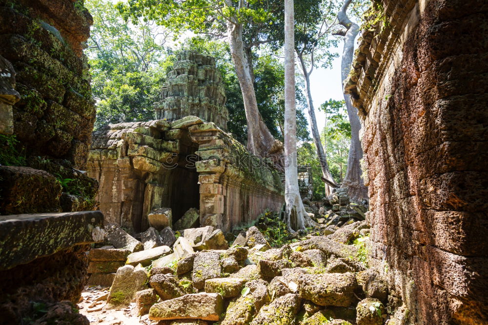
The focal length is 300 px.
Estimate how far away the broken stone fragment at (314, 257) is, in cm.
414.5
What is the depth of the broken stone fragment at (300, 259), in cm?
412.5
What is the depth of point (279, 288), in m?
3.23
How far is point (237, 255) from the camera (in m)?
4.44
